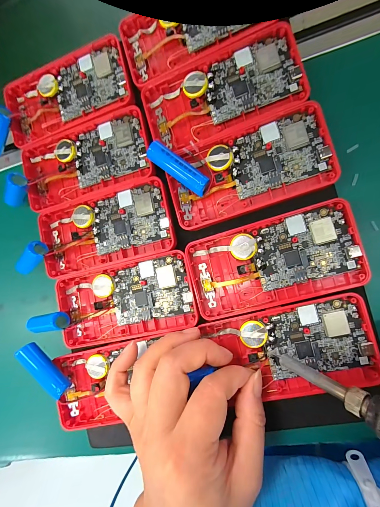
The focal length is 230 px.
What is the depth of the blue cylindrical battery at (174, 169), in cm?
17.5
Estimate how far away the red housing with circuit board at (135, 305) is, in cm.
19.2
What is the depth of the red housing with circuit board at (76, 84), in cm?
20.5
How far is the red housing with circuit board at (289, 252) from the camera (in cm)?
16.6
